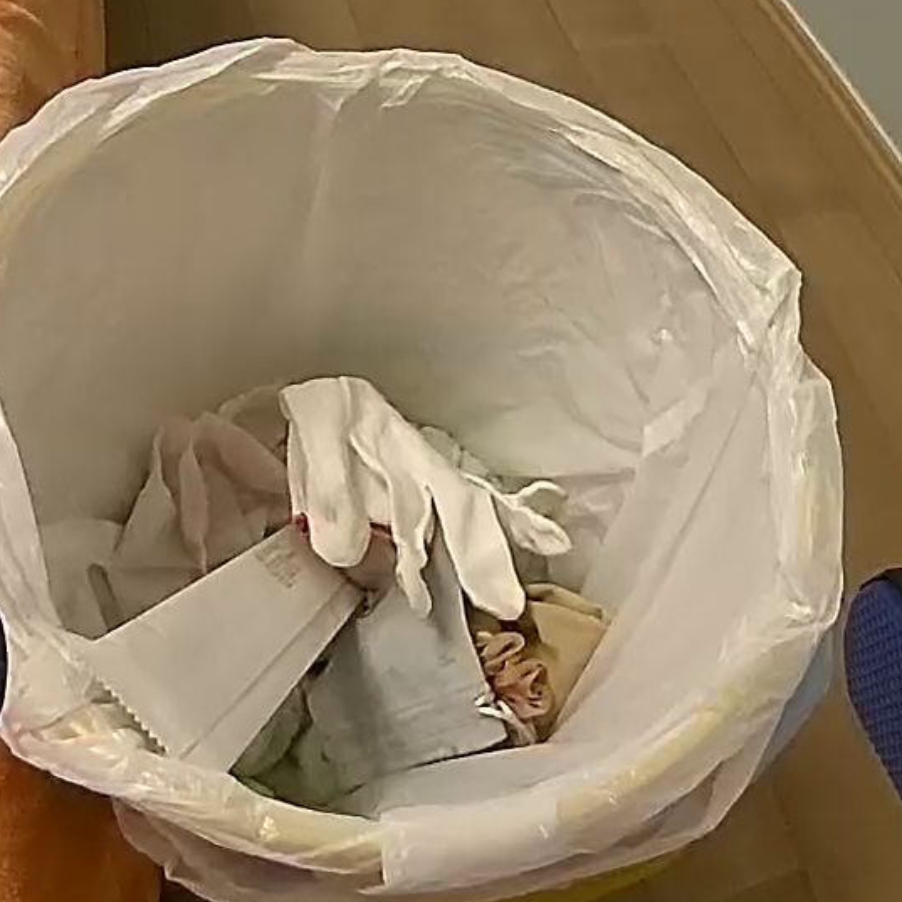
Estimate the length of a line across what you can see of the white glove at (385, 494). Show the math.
True size: about 9.3 cm
Edges: (289, 439), (516, 570)
Apparent size = sqrt((516 - 289)^2 + (570 - 439)^2) = 262 px
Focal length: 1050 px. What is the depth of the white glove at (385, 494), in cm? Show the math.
Depth = focal length * true size / apparent size = 1050 * 9.3 / 262 = 37.3 cm
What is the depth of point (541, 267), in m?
0.40
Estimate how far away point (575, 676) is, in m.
0.36
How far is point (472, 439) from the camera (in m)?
0.45
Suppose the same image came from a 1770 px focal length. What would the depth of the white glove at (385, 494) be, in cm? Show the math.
Depth = focal length * true size / apparent size = 1770 * 9.3 / 262 = 62.8 cm
